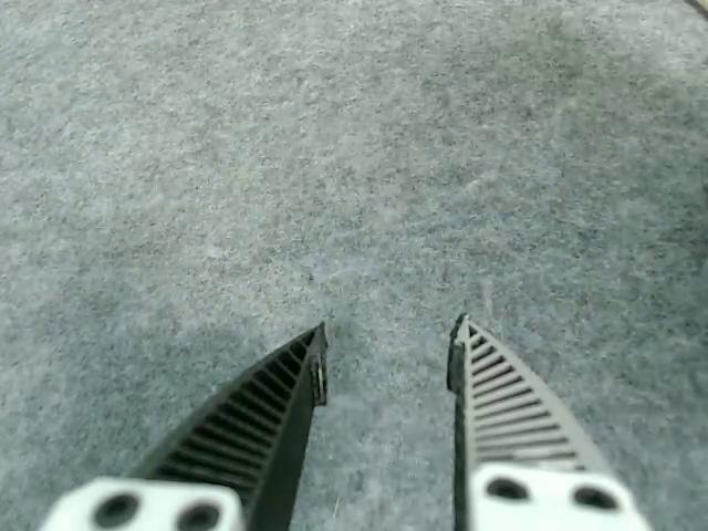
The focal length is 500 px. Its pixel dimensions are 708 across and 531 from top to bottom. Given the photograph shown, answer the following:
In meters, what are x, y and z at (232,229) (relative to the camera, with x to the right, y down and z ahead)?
(-0.050, -0.015, 0.209)

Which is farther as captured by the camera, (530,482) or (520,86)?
(520,86)

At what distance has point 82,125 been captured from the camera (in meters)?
0.254

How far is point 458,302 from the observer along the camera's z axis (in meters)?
0.180

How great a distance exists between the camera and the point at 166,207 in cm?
22.0

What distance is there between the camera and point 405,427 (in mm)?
162

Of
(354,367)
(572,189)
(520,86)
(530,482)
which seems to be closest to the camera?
(530,482)

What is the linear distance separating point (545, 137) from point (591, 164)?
0.071ft

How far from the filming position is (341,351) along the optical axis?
177 mm

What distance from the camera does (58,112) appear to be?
26.1cm

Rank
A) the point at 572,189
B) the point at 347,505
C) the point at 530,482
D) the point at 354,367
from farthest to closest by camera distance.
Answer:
the point at 572,189 → the point at 354,367 → the point at 347,505 → the point at 530,482

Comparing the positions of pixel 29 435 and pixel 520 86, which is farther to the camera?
pixel 520 86

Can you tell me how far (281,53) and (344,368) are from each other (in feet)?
0.561

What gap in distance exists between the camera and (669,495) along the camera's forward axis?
143 mm

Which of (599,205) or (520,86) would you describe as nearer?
(599,205)

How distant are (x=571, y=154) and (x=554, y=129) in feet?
0.046

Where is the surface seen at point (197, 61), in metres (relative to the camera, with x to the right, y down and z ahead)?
(-0.082, -0.107, 0.265)

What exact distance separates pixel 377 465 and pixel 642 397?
0.085 metres

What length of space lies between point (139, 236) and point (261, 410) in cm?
14.0

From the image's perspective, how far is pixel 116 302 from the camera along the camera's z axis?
0.201 metres

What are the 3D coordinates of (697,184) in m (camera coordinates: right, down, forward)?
(0.130, -0.030, 0.189)

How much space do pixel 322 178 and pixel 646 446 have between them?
15.1 centimetres

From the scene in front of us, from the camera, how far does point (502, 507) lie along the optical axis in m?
0.071
